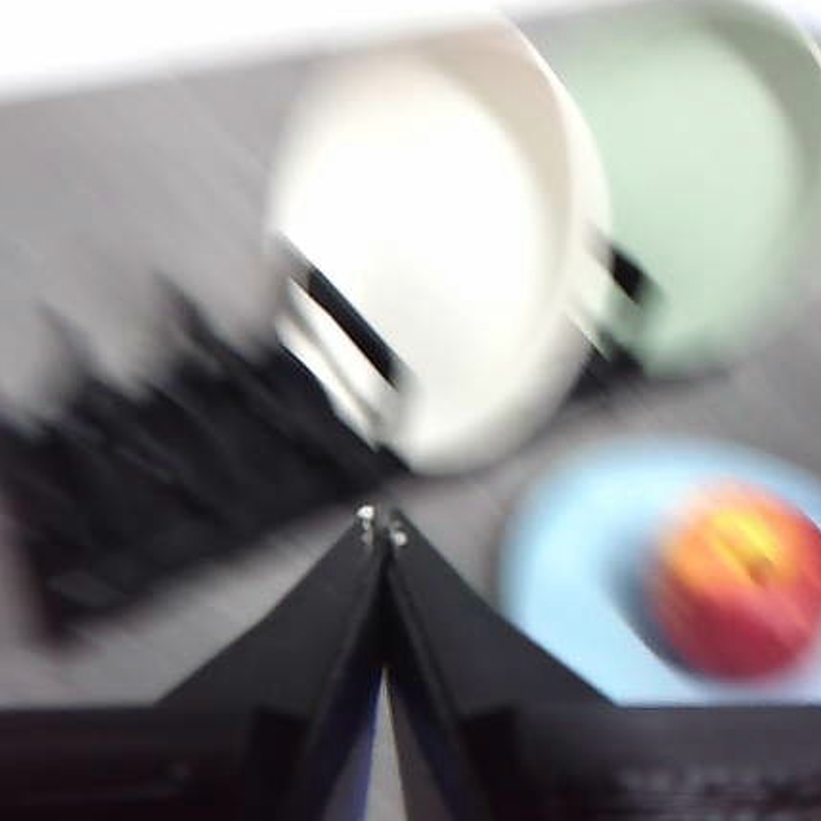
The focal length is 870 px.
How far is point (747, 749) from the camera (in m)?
0.054
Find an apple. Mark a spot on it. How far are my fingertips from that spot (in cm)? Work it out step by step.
Where the fingertips would meet: pixel (381, 538), depth ≈ 13.3 cm
Apple: pixel (743, 592), depth ≈ 33.2 cm
Ahead = object depth − fingertip depth = 33.2 − 13.3 = 19.9 cm
Right of the fingertips ≈ 13.7 cm
Down from the fingertips ≈ 6.0 cm
Total distance = √(ahead² + right² + down²) = √(19.9² + 13.7² + 6.0²) = 24.9 cm
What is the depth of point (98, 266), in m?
0.578
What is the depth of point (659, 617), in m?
0.388
